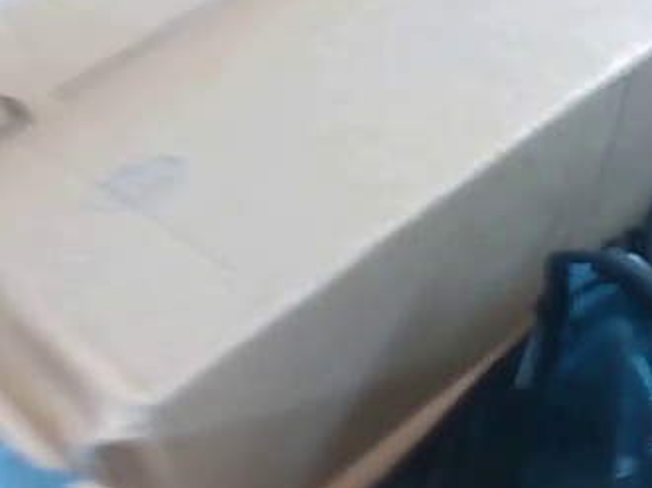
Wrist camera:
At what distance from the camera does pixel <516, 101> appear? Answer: approximately 13 inches
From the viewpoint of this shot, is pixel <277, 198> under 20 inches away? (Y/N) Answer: Y
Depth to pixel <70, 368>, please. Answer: approximately 11 inches
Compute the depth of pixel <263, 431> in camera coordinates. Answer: approximately 12 inches
